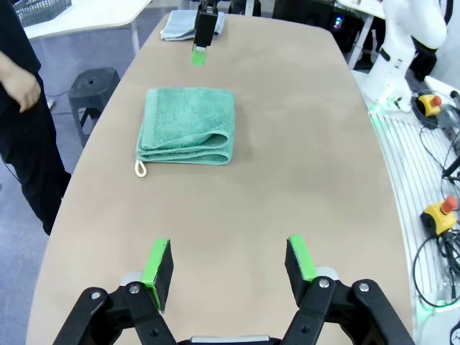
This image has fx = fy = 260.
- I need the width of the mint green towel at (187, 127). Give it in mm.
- Roughly 172 millimeters.
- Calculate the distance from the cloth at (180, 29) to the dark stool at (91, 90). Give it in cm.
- Roughly 81.4 centimeters.
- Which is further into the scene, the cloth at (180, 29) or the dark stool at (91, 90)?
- The dark stool.
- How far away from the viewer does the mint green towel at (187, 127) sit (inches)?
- Roughly 18.0 inches.
